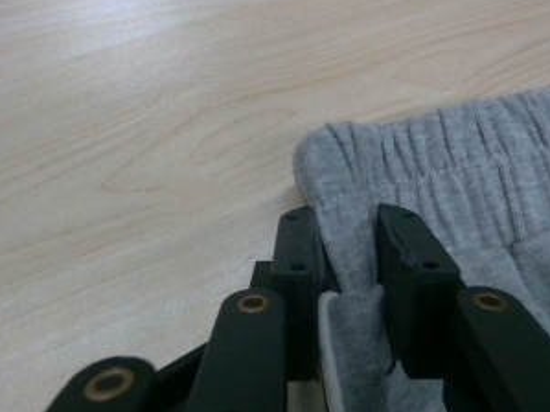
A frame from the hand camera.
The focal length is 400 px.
Input: Looking at this photo, is the spot at pixel (159, 57) farther from the camera than the spot at pixel (63, 265)? (yes/no)
Output: yes
Input: Distance between the spot at pixel (6, 98) and the spot at pixel (159, 57) please
A rough figure will do.
Output: 5 cm
Input: What's farther from the viewpoint: the spot at pixel (400, 30) or the spot at pixel (368, 129)?
Output: the spot at pixel (400, 30)
Input: Please give distance of the spot at pixel (400, 30) from the spot at pixel (368, 129). A rough figure will do.
Output: 7 cm
Input: What depth would a depth sensor at the camera report for the spot at pixel (6, 98)? A rough figure will do.
Output: 14 cm
